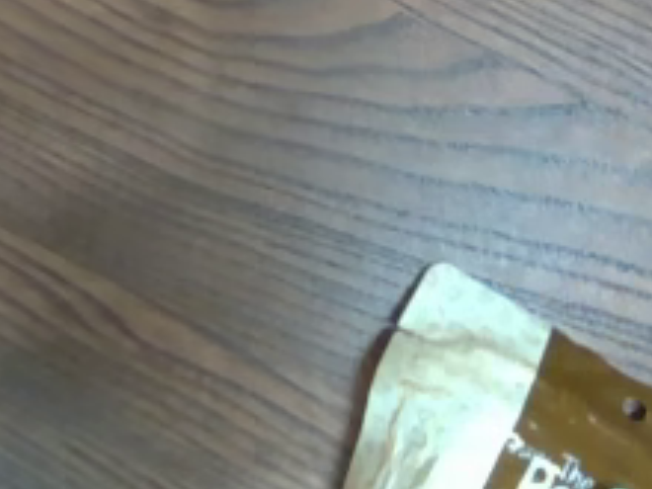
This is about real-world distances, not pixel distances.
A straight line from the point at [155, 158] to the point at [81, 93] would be 3.3 cm long.
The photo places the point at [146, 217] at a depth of 31.6 cm.
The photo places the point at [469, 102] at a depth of 32.5 cm.
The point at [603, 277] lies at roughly 32.9 cm from the camera.
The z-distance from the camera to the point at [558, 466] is 30.1 cm.
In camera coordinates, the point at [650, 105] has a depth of 33.0 cm.
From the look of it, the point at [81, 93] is 31.4 cm from the camera.
